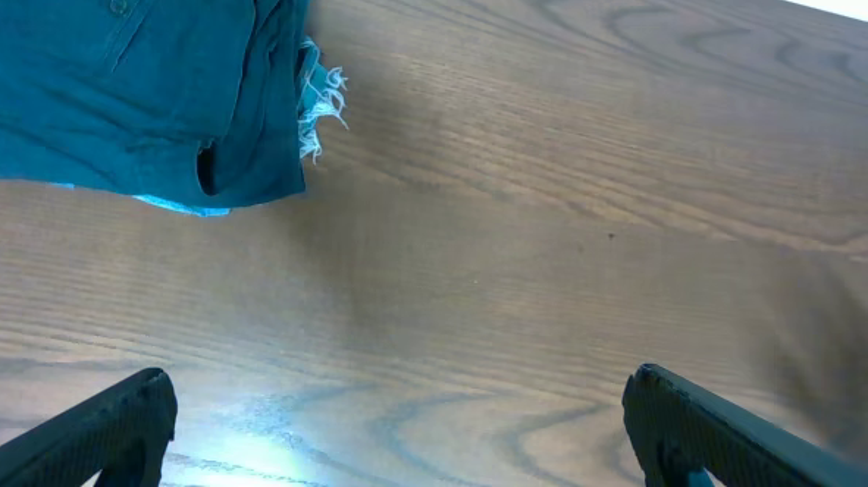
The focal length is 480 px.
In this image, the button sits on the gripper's left.
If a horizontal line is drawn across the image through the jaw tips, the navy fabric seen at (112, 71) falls above it.
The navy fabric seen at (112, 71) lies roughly 373 millimetres from the fingertips.
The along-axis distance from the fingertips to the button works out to 336 millimetres.
